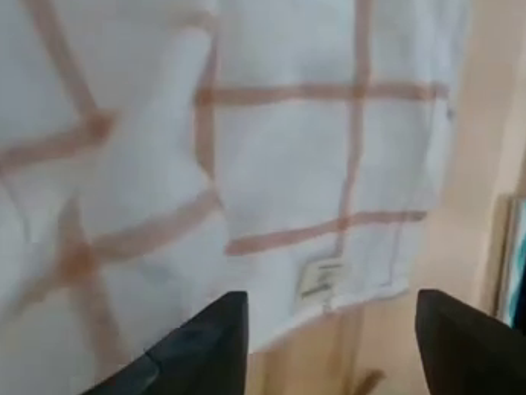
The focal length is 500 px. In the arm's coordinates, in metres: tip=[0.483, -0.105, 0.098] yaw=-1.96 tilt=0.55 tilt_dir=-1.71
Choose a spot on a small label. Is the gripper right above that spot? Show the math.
Small label: at (319, 279)
Where the gripper would land: (184, 231)
Gap right in the picture ≈ 0.066 m
Gap up in the picture ≈ -0.031 m
Picture right, in the arm's axes = (cos(yaw), sin(yaw)) = (cos(-1.96), sin(-1.96)) = (-0.379, -0.925)
Picture up, in the arm's axes = (-sin(yaw), cos(yaw)) = (0.925, -0.379)
Move = gap right * picture right + gap up * picture up = 0.066 * (-0.379, -0.925) + (-0.031) * (0.925, -0.379) = (-0.054, -0.049) m
Goal = tip + move = (0.483, -0.105) + (-0.054, -0.049) = (0.429, -0.154) m
Distance to move = sqrt((-0.054)^2 + (-0.049)^2) = 0.073 m
Lined up (within 0.02 m)? 0.073 >= 0.02, so no
